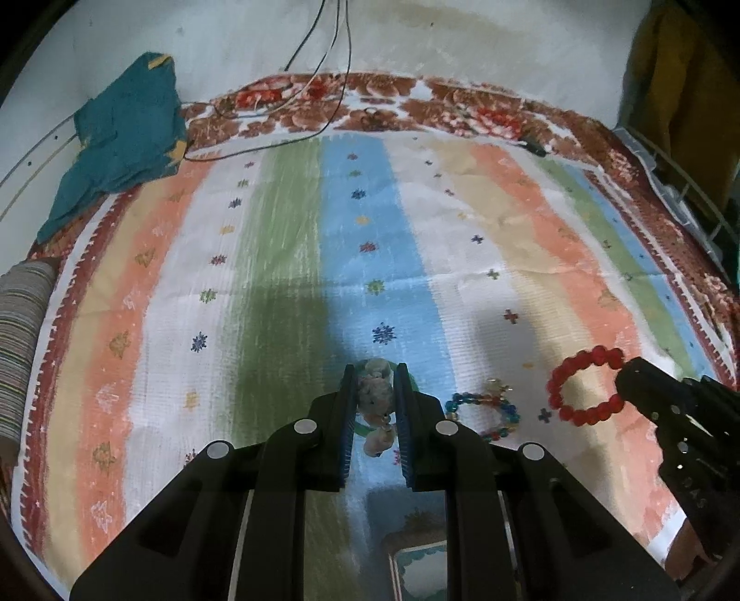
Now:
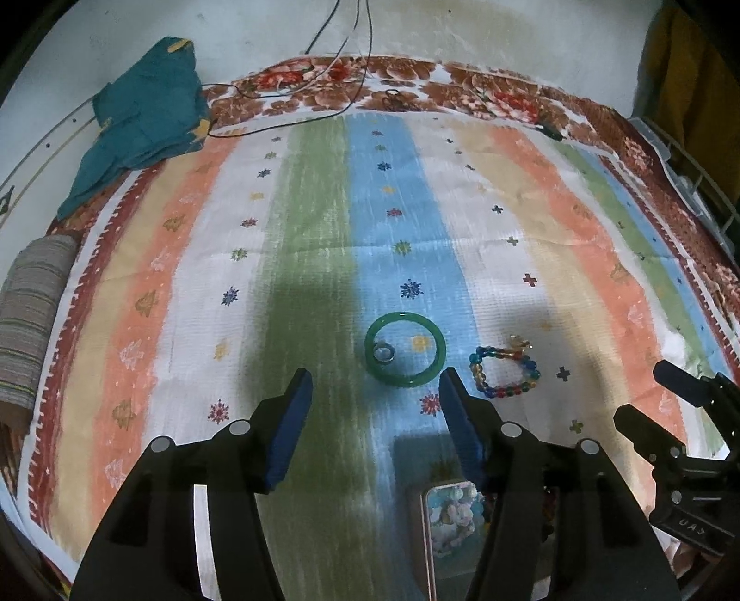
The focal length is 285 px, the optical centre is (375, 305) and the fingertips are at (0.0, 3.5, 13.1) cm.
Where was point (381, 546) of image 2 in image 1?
[361, 595]
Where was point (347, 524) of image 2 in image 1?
[325, 575]
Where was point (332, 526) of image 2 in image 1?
[310, 576]
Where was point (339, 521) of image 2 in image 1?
[317, 573]
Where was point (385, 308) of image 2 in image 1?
[356, 355]
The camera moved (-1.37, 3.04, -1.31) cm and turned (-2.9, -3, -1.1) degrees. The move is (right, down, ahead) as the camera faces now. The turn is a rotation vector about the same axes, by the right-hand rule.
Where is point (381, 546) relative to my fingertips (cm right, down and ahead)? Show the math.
Same point in image 1: (361, 595)
Lens distortion: too large to triangulate
Depth ≈ 15.8 cm
Right of the camera ≈ 0.5 cm
Down from the camera ≈ 18.2 cm
From the fingertips = (right, down, depth) - fingertips = (0.5, 18.2, 15.8) - (0.0, 3.5, 13.1) = (0.5, 14.7, 2.7) cm
If I closed now, would that point be between the fingertips? no
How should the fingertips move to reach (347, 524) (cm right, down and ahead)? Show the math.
Same point in image 1: (325, 575)
Lens distortion: too large to triangulate
Depth ≈ 16.7 cm
Right of the camera ≈ -2.1 cm
Down from the camera ≈ 16.4 cm
From the fingertips = (right, down, depth) - fingertips = (-2.1, 16.4, 16.7) - (0.0, 3.5, 13.1) = (-2.1, 12.9, 3.6) cm
If I closed now, would that point be between the fingertips? no
